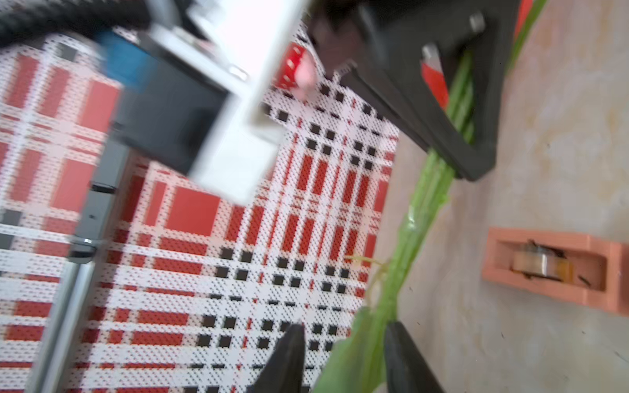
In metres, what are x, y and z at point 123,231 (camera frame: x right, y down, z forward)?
(-0.290, 0.049, 0.443)

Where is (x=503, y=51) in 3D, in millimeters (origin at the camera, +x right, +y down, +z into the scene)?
(75, -54, 95)

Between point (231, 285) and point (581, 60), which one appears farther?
point (231, 285)

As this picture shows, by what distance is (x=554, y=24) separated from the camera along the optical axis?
10.11 inches

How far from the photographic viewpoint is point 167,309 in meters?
0.47

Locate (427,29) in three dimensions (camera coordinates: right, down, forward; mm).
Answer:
(39, -54, 85)

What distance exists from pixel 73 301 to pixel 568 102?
2.087 feet

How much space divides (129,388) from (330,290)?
35.0 cm

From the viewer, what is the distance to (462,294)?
0.30 metres

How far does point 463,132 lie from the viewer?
0.11m

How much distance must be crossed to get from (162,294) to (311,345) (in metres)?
0.29

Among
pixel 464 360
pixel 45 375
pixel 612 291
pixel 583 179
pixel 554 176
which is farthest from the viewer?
pixel 45 375

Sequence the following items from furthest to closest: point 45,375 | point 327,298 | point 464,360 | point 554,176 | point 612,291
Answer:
point 327,298, point 45,375, point 464,360, point 554,176, point 612,291

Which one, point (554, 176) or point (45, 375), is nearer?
point (554, 176)

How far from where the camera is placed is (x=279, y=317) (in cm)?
52.3

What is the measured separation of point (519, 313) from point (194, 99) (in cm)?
30.8

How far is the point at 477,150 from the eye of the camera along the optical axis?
10.9 centimetres

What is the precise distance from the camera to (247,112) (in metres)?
0.08

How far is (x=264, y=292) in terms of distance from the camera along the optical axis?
1.686 feet

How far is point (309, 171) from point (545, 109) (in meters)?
0.38

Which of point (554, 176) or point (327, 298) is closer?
point (554, 176)

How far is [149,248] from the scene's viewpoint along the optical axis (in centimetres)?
45.5

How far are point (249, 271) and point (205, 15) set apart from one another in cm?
46.3
